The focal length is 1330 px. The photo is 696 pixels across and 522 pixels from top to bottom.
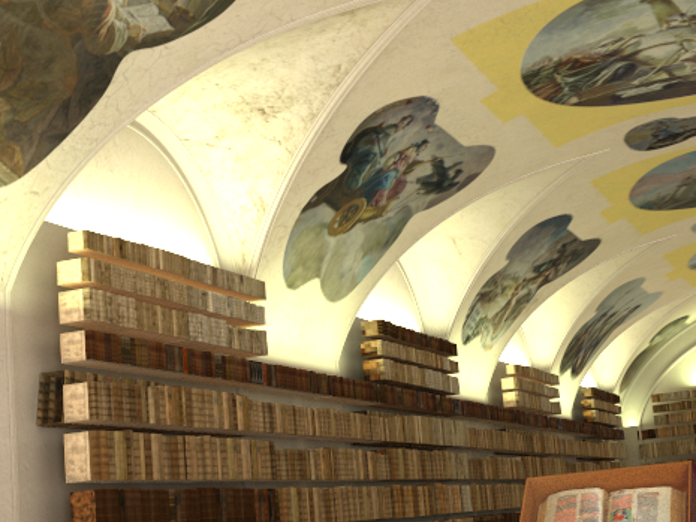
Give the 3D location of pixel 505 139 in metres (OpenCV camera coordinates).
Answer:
(2.27, -1.75, 19.11)

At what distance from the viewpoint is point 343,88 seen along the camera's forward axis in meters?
15.4

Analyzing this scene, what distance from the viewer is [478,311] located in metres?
24.8

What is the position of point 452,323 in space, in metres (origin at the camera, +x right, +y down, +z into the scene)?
(1.90, 1.14, 23.91)

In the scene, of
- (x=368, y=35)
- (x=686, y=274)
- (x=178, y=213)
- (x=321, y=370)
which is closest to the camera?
(x=368, y=35)

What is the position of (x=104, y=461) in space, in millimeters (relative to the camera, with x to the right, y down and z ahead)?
(-2268, 1878, 12614)

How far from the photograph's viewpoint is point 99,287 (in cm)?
1327

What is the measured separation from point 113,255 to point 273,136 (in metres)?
3.28

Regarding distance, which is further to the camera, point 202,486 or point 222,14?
point 202,486

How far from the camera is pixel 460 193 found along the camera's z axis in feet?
66.0

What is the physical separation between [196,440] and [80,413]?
1.96 meters

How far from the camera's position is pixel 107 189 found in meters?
14.7

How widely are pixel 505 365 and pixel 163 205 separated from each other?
48.2 feet

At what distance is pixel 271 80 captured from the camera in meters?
15.2

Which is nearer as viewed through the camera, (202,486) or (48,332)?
(48,332)

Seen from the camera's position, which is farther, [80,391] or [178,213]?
[178,213]

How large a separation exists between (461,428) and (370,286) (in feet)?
14.2

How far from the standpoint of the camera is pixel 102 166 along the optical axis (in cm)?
1469

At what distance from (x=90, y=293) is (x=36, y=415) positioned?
4.14ft

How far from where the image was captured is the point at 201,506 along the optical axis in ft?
46.6

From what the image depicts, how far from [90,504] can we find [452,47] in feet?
22.2

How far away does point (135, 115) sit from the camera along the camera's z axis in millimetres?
13152

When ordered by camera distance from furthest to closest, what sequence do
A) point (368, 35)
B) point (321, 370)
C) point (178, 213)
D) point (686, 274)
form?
1. point (686, 274)
2. point (321, 370)
3. point (178, 213)
4. point (368, 35)
